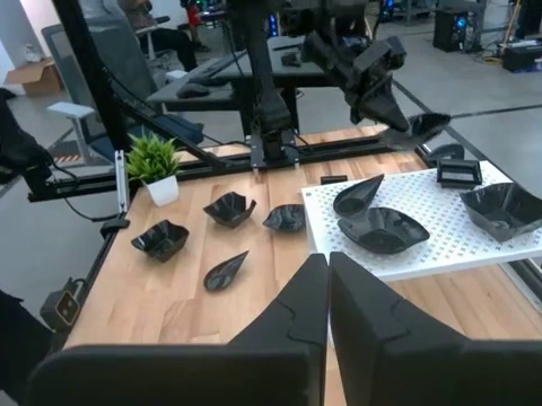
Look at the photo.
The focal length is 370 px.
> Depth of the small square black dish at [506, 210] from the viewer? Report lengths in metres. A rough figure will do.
0.48 m from the camera.
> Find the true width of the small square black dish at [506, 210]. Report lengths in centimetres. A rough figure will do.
9 cm or so.
